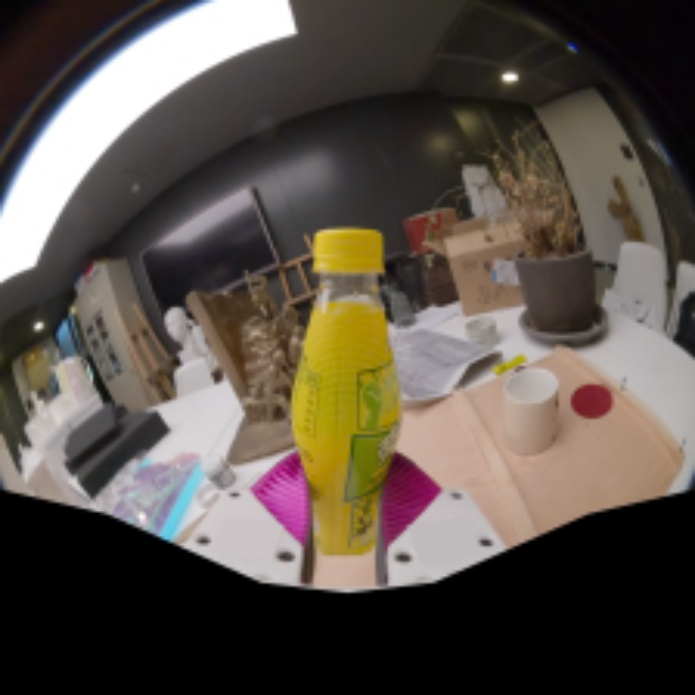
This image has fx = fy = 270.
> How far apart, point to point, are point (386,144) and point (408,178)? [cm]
43.1 centimetres
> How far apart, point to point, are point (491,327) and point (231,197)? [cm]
253.6 centimetres
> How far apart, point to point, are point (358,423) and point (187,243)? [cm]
290.1 centimetres
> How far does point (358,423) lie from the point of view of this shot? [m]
0.101 metres
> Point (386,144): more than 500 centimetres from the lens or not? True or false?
false
